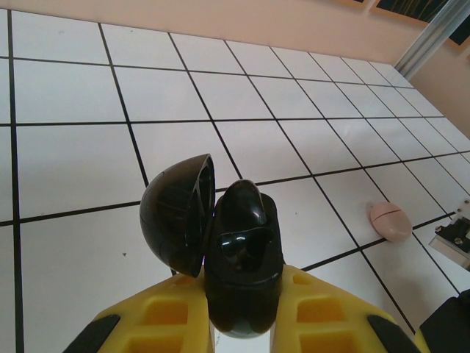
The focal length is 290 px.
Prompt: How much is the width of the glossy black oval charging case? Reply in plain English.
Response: Just about 4.6 cm.

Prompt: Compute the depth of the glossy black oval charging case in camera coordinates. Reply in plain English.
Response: 7.9 cm, roughly.

